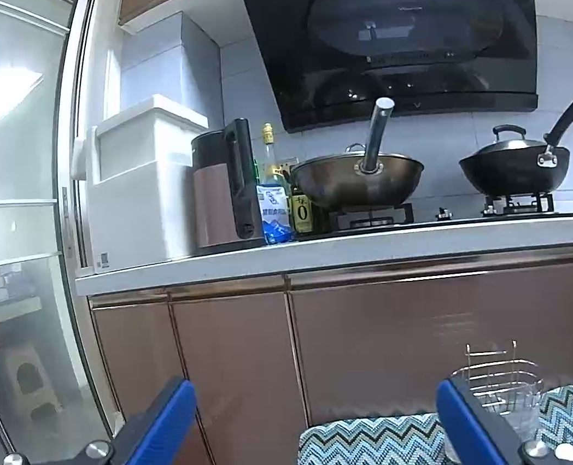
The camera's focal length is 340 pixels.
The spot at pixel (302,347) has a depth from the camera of 23.0 inches.
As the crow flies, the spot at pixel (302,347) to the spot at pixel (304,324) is 1.8 inches.
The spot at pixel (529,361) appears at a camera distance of 18.3 inches.
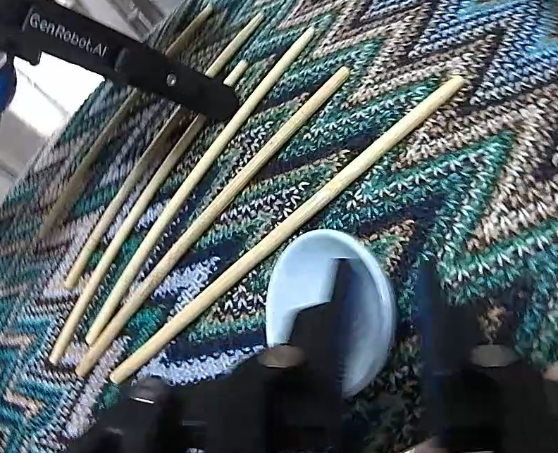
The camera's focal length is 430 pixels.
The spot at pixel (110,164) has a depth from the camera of 9.9 inches.
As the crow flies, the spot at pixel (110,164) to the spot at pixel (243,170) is 4.4 inches.
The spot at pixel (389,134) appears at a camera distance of 6.1 inches.
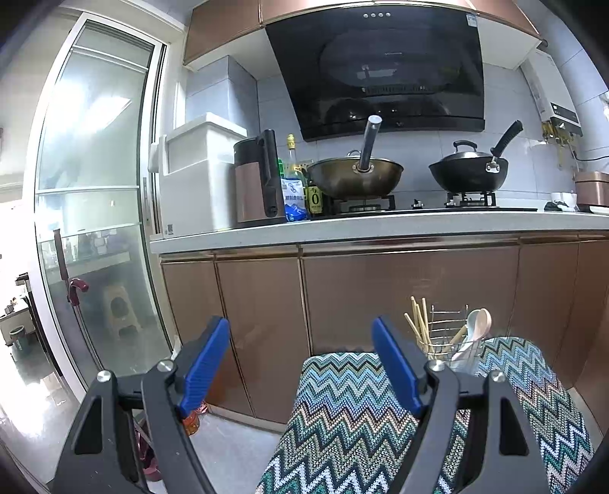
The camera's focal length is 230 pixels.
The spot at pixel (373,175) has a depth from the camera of 25.5 inches.
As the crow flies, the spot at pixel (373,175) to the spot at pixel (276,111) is 30.0 inches.
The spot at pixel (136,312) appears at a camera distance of 32.2 inches.
